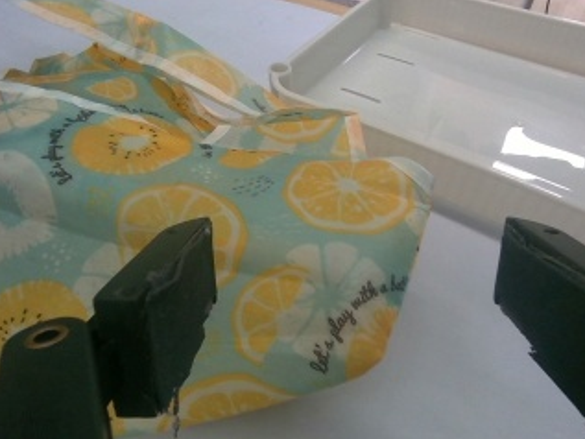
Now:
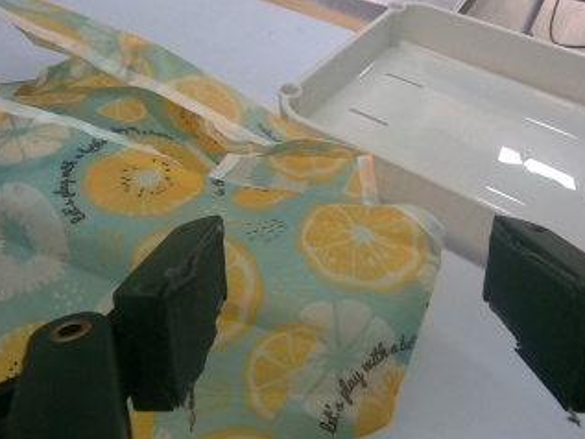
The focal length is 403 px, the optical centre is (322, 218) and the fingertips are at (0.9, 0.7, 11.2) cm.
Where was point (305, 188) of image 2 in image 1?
[293, 149]
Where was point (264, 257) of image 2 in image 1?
[250, 208]
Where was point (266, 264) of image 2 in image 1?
[252, 214]
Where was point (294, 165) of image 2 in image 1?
[282, 128]
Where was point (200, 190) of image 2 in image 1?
[187, 153]
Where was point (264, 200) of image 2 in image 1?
[251, 160]
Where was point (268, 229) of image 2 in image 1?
[255, 185]
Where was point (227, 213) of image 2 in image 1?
[214, 172]
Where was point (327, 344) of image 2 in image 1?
[315, 284]
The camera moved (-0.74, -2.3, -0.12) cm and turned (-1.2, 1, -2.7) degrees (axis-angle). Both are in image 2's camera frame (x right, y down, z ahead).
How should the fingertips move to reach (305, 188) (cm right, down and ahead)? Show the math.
In image 1: (293, 149)
Lens distortion: small
Without the rotation = (293, 149) rotated by (1.2, -1, 2.7) degrees = (289, 139)
Shift in y = 139 − 188 = -49 px
Pixels from centre = 139 − 218 = -79 px
Depth = (focal length × move down − pixels from centre × move ahead) ÷ shift = (403 × (-2.3) − (-79) × (-0.12)) ÷ (-49) = (-926.9 − 9.48) ÷ (-49) = -936.38 ÷ (-49) = 19.1 cm
Right of the camera = (x − centre x) × depth ÷ focal length = (305 − 322) × 19.1 ÷ 403 = -0.8 cm
Down from the camera = (y − centre y) × depth ÷ focal length = (188 − 218) × 19.1 ÷ 403 = -1.4 cm
Offset = (right, down, depth) − fingertips = (-0.8, -1.4, 19.1) − (0.9, 0.7, 11.2) = (-1.7, -2.1, 7.9) cm
Between the fingers? no
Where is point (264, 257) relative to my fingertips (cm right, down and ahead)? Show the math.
In image 1: (250, 208)
Lens distortion: small
Without the rotation = (250, 208) rotated by (1.2, -1, 2.7) degrees = (243, 196)
Shift in y = 196 − 257 = -61 px
Pixels from centre = 196 − 218 = -22 px
Depth = (focal length × move down − pixels from centre × move ahead) ÷ shift = (403 × (-2.3) − (-22) × (-0.12)) ÷ (-61) = (-926.9 − 2.64) ÷ (-61) = -929.54 ÷ (-61) = 15.2 cm
Right of the camera = (x − centre x) × depth ÷ focal length = (264 − 322) × 15.2 ÷ 403 = -2.2 cm
Down from the camera = (y − centre y) × depth ÷ focal length = (257 − 218) × 15.2 ÷ 403 = 1.5 cm
Offset = (right, down, depth) − fingertips = (-2.2, 1.5, 15.2) − (0.9, 0.7, 11.2) = (-3.1, 0.8, 4.0) cm
Between the fingers? no
